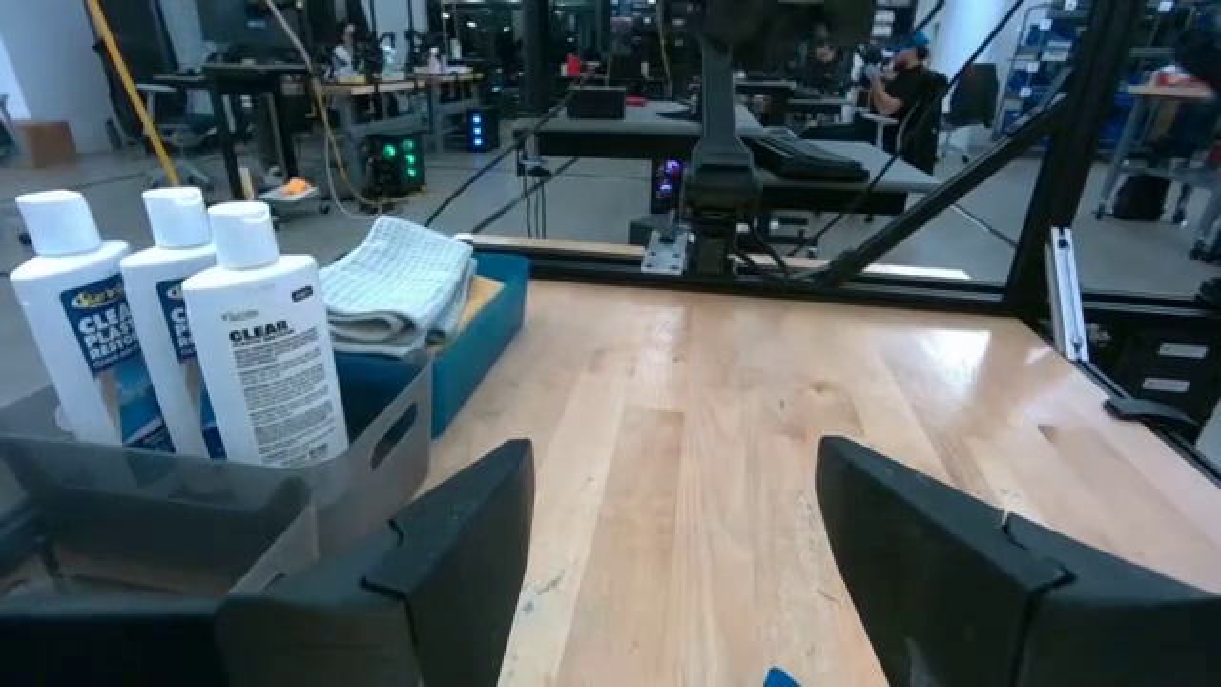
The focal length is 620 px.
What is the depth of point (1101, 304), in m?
0.70
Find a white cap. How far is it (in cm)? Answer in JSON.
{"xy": [58, 216], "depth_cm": 31.5}
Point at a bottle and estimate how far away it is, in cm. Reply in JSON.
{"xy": [256, 308], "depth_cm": 31.1}
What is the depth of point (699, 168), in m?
0.69
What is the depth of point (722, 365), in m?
0.58
